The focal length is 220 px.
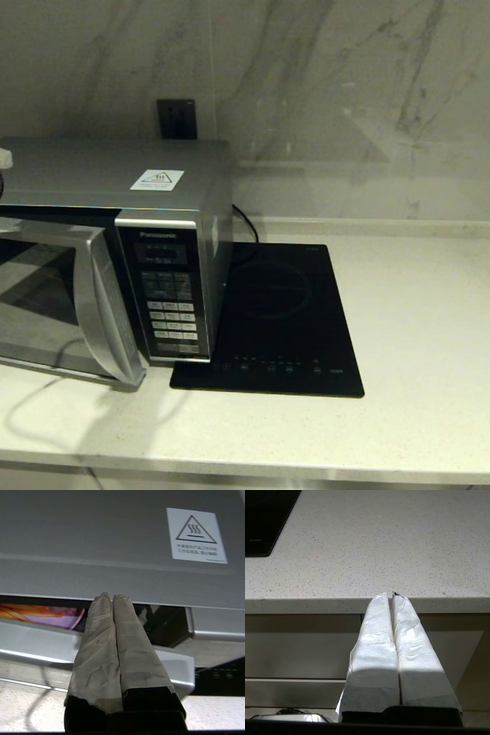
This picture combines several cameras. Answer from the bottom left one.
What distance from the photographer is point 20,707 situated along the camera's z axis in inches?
15.52

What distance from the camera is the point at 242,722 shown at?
49.0 centimetres

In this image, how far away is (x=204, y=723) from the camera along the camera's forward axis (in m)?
0.468

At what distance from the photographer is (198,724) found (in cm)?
46.3

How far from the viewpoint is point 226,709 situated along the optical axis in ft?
1.617

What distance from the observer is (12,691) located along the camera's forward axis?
39.1cm

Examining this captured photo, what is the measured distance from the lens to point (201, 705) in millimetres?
478
